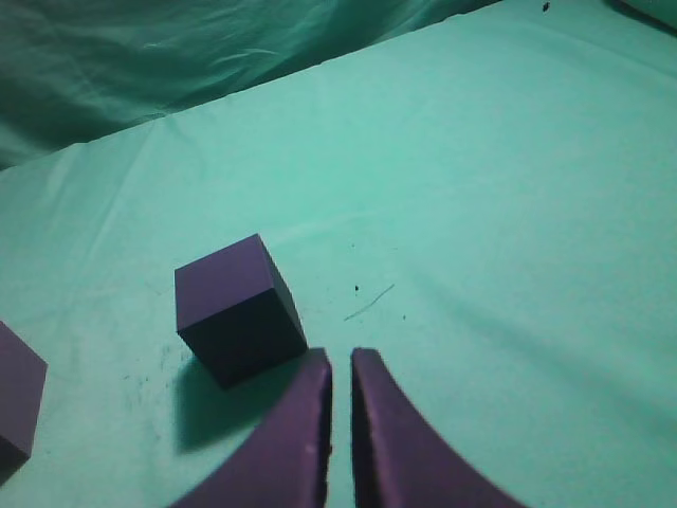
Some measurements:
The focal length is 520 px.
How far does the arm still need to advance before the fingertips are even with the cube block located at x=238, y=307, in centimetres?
12.9 cm
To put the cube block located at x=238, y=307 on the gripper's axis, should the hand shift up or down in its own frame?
Down
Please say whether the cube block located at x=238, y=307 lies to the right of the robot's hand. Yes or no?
No
